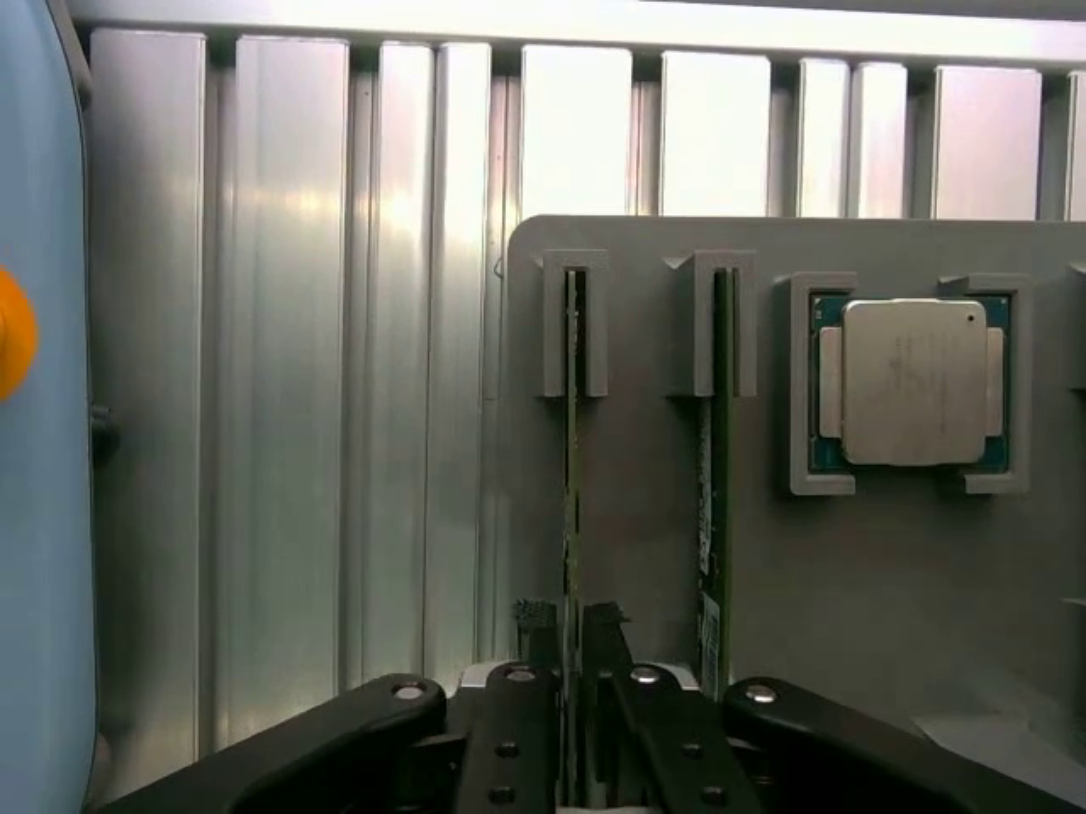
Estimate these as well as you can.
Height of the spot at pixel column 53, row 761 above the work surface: 0.034 m
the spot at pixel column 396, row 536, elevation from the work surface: 0.000 m
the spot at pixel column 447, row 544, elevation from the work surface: 0.000 m
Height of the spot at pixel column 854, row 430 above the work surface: 0.022 m
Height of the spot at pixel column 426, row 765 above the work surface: 0.095 m
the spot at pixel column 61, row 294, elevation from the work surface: 0.035 m
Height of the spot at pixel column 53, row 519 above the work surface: 0.035 m
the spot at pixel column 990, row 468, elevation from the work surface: 0.019 m
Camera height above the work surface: 0.190 m
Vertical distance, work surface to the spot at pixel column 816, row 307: 0.018 m
